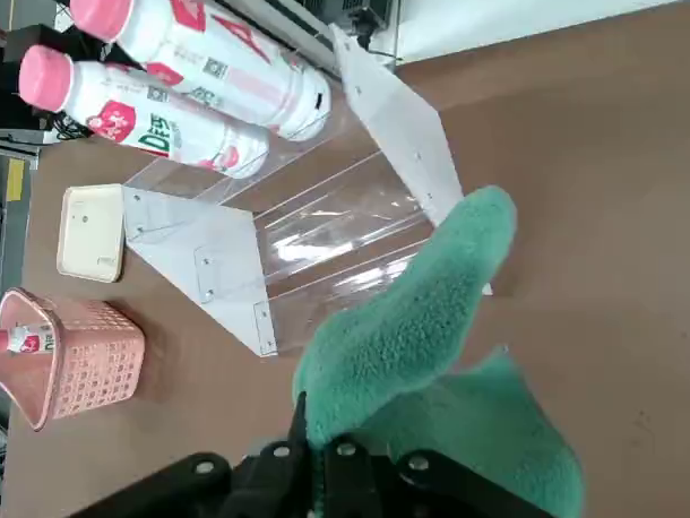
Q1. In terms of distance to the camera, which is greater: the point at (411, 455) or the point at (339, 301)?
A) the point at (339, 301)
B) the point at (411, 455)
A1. A)

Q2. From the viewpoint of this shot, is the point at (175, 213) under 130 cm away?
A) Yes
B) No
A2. A)

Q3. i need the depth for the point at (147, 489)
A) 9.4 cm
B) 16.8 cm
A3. A)

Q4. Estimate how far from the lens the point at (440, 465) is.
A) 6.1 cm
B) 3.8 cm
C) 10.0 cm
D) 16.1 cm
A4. C)

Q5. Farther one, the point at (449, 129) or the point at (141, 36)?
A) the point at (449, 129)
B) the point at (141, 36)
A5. A)

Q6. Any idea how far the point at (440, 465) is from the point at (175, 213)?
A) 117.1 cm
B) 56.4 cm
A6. B)

